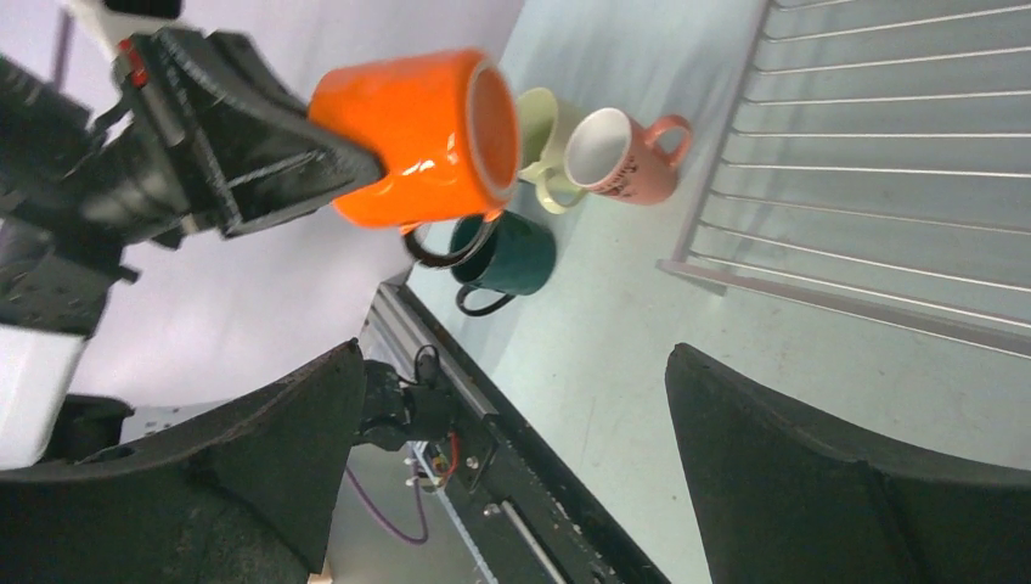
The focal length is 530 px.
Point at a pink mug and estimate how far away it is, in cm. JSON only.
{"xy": [620, 164], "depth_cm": 40.9}
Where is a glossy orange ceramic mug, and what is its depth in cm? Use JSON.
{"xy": [423, 106], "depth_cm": 24.3}
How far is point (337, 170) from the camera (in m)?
0.254
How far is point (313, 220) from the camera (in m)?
0.781
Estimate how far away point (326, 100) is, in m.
0.257
